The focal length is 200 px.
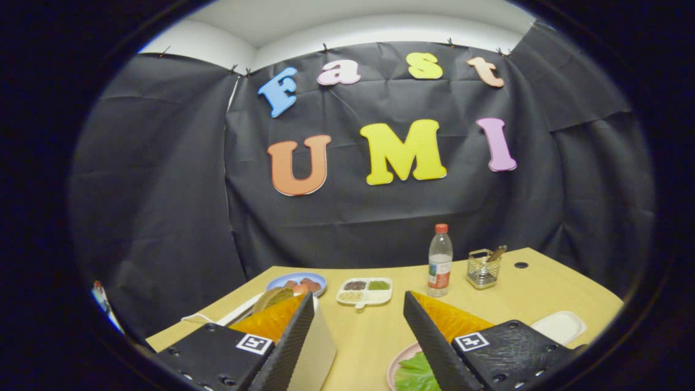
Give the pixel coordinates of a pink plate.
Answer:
(395, 378)

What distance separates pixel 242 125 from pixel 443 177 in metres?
1.042

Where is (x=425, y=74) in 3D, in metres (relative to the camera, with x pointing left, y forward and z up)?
(-0.382, 0.783, 0.739)

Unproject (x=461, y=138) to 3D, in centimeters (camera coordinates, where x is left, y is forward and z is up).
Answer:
(-51.7, 77.0, 31.4)

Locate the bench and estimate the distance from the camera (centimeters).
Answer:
(371, 342), 29.4 centimeters

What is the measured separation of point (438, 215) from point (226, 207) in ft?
3.310

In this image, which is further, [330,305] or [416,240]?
[416,240]

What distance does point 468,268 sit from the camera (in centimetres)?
48.5

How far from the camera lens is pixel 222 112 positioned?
0.847 metres

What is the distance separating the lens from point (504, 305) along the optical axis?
0.950 ft

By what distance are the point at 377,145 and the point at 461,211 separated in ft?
1.658

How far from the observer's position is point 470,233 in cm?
76.5

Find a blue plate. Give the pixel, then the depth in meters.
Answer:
(297, 278), 0.642 meters

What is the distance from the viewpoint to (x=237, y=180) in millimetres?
866

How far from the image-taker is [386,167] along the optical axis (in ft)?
2.772

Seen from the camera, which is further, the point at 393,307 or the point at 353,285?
the point at 353,285

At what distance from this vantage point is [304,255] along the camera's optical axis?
34.39 inches

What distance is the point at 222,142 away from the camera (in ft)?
2.831

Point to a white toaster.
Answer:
[315,357]

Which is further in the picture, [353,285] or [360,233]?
[360,233]

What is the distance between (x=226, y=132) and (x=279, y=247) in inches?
29.73
